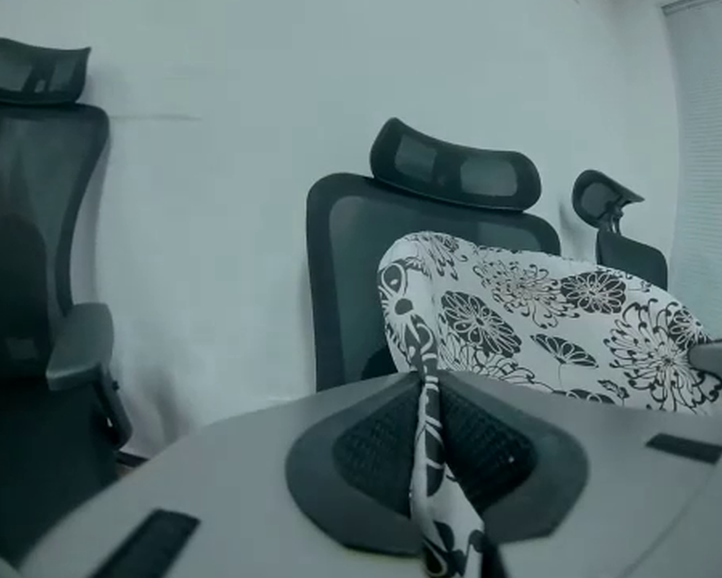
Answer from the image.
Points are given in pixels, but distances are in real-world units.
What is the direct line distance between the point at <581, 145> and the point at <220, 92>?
69.6 cm
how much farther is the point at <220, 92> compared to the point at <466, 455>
23.8 cm
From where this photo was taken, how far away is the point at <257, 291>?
28.6 cm
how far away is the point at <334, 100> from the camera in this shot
31.4 cm
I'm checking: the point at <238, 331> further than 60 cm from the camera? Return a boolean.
false
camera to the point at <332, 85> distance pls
31.6 cm
